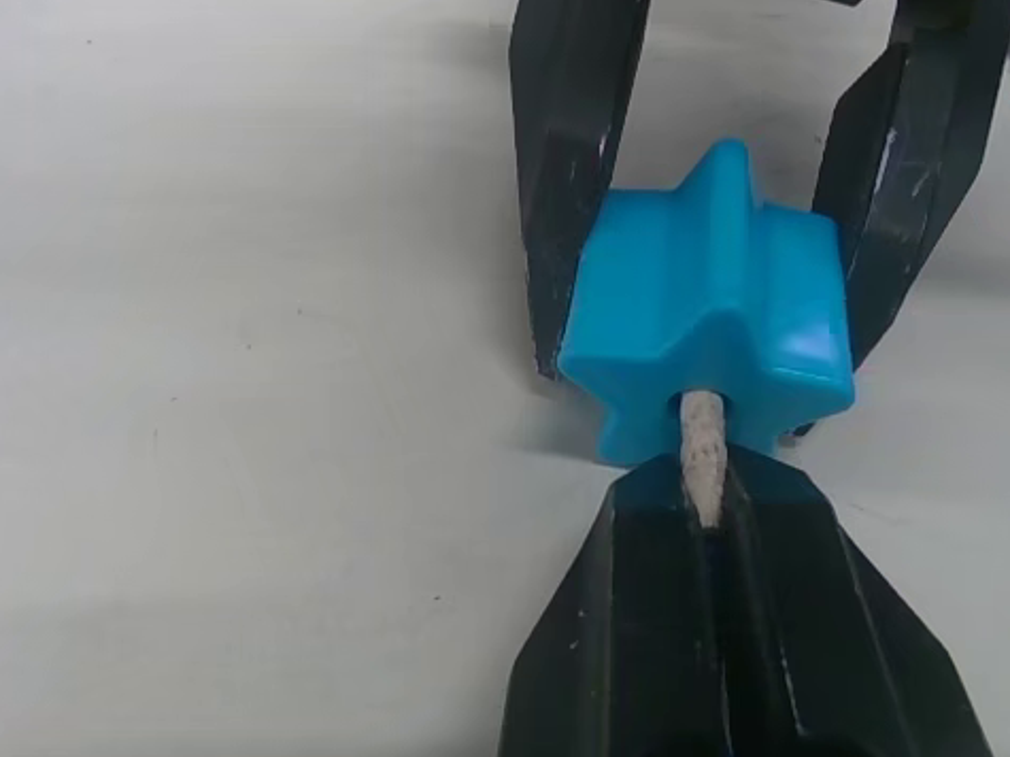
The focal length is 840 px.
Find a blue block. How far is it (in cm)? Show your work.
Pixel: (707, 286)
Edges: (571, 315), (842, 286)
Size in the image = √((842 − 571)² + (315 − 286)²) = 273 px
True size ≈ 3.1 cm
Distance from the camera = focal length × true size ÷ size in the image = 840 × 3.1 ÷ 273 = 9.5 cm
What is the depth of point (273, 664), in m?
0.089
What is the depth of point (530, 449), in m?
0.108
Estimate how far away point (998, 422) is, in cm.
12.1
